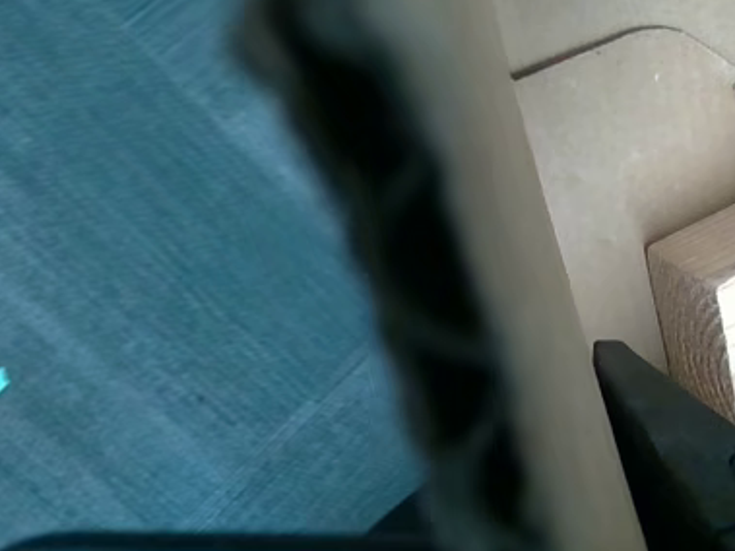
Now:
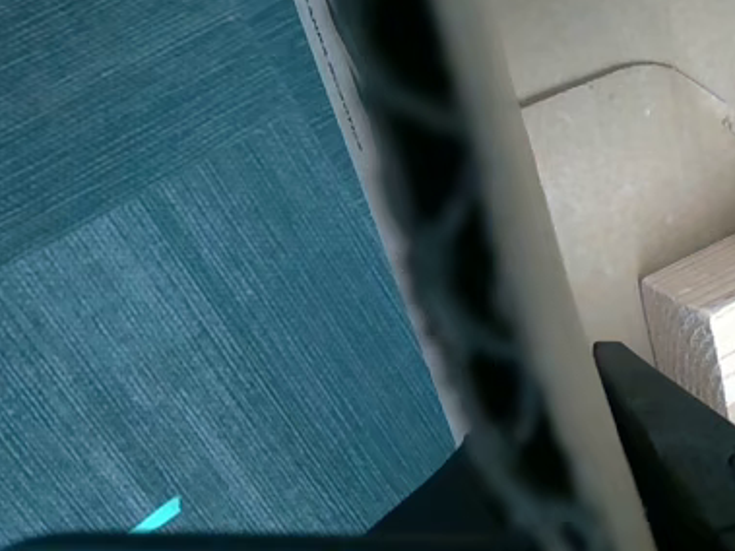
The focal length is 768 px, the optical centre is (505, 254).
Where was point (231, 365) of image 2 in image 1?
[27, 222]
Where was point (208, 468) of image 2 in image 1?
[29, 334]
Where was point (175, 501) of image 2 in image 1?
[0, 374]
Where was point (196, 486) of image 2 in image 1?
[19, 354]
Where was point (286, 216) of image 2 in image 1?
[47, 50]
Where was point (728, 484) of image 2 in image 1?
on the gripper
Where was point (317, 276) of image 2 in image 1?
[100, 112]
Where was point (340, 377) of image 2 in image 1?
[154, 218]
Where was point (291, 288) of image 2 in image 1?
[74, 128]
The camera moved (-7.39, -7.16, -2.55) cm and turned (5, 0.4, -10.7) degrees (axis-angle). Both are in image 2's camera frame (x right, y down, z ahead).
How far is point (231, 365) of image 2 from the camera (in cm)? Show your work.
In image 1: (27, 222)
Lens distortion: small
Without the rotation = (27, 222) rotated by (-5, -0.4, 10.7) degrees = (30, 200)
Parallax in x = 30 - 231 = -201 px
Pixels from centre = 30 - 505 = -475 px
Depth = (focal length × move right - pixels from centre × move ahead) / parallax = (768 × (-7.39) - (-475) × (-2.55)) / (-201) = (-5675.52 - 1211.25) / (-201) = -6886.77 / (-201) = 34.3 cm
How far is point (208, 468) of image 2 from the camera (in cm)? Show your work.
In image 1: (29, 334)
Lens distortion: small
Without the rotation = (29, 334) rotated by (-5, -0.4, 10.7) degrees = (5, 311)
Parallax in x = 5 - 208 = -203 px
Pixels from centre = 5 - 505 = -500 px
Depth = (focal length × move right - pixels from centre × move ahead) / parallax = (768 × (-7.39) - (-500) × (-2.55)) / (-203) = (-5675.52 - 1275) / (-203) = -6950.52 / (-203) = 34.2 cm
